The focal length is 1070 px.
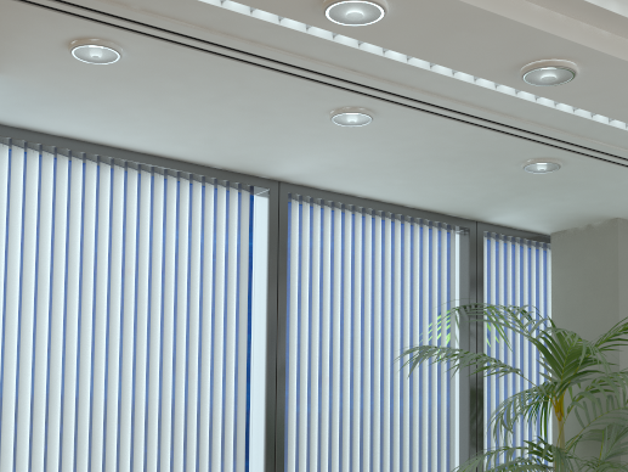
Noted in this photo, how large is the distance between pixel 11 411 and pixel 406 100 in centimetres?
251

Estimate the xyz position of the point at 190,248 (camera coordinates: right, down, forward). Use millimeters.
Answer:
(-717, 79, 6260)

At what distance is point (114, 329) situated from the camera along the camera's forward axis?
19.2ft

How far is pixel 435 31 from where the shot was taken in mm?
3939

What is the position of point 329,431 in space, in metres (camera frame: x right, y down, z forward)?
(0.10, 1.21, 6.60)

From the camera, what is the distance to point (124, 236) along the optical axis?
19.8ft

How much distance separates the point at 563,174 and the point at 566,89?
1.90 metres

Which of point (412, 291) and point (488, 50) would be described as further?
point (412, 291)

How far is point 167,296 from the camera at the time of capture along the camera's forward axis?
19.9 feet

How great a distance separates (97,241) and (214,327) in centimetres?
86

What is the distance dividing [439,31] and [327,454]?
3.32 metres

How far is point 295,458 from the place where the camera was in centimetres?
641

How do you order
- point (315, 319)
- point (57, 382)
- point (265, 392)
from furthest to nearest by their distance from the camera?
point (315, 319) > point (265, 392) > point (57, 382)

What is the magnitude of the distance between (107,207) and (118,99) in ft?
3.05

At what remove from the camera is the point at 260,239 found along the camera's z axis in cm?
649

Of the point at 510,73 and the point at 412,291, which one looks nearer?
the point at 510,73

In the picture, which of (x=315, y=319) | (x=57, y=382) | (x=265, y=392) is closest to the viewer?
(x=57, y=382)

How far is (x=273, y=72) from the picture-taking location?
481 cm

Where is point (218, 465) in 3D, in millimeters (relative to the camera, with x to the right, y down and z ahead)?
(-555, 1312, 6058)

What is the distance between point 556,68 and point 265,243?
2639 mm

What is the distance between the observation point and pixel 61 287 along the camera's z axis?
5.72m

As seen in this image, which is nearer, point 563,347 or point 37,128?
point 37,128

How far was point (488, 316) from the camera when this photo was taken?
24.4 feet
